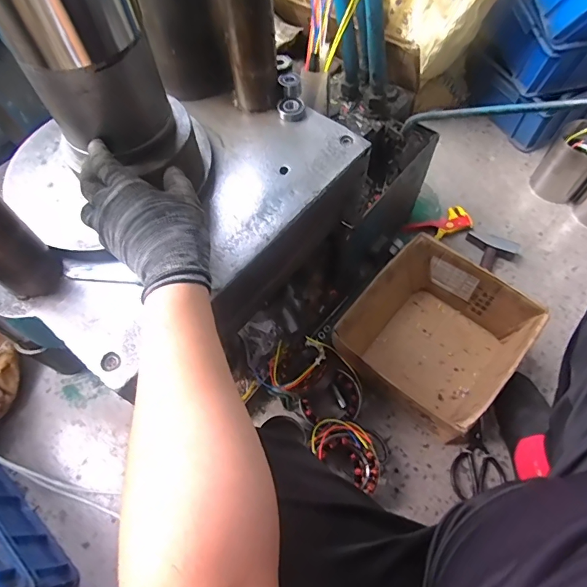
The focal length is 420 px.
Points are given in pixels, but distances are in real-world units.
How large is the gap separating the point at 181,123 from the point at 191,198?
0.14m

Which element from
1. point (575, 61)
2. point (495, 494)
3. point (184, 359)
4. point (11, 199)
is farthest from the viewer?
point (575, 61)

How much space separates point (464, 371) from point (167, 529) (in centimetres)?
75.6

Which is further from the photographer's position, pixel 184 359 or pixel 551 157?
pixel 551 157

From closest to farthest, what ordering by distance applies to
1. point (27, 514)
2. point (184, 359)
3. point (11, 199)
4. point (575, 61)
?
point (184, 359), point (11, 199), point (27, 514), point (575, 61)

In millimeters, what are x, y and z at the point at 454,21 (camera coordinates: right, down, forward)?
(355, -600, 921)

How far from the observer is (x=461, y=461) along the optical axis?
31.61 inches

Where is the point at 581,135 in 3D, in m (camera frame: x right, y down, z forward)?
(0.730, -0.401, 1.056)

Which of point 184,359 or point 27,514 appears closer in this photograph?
point 184,359

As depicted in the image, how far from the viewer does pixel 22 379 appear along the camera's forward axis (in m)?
0.90

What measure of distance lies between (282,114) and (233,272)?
27.2cm

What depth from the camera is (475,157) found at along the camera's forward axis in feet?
3.96

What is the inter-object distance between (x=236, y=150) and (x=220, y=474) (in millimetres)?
447

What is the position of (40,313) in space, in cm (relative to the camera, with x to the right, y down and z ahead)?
(-28.8, 2.3, 47.5)

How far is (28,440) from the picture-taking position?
861mm

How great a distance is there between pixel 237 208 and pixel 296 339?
407 millimetres

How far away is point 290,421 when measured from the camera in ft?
2.54

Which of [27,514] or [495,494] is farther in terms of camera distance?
[27,514]

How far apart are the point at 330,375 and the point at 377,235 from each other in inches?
12.75

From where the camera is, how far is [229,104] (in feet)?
2.08

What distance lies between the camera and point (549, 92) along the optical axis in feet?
3.60

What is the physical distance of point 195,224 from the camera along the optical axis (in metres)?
0.39

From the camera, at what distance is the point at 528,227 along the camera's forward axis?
1.07 m
